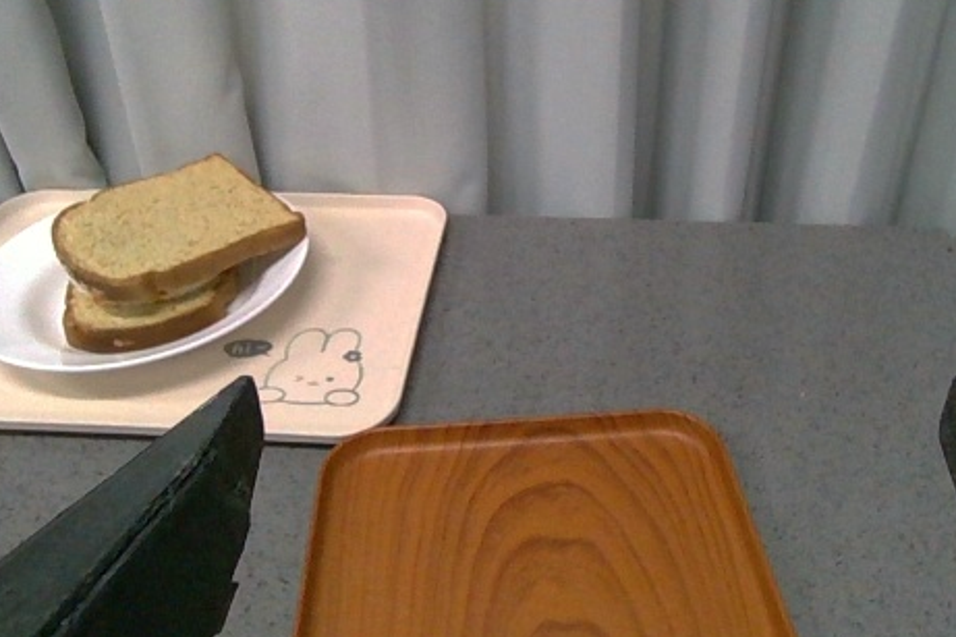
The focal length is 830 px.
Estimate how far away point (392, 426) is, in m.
0.489
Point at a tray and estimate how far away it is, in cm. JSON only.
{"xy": [579, 555], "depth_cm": 40.5}
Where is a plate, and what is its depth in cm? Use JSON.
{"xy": [11, 306], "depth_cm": 57.5}
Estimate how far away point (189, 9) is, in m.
0.608
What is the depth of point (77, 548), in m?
0.070
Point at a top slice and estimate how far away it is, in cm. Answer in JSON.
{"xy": [154, 237], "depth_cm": 52.7}
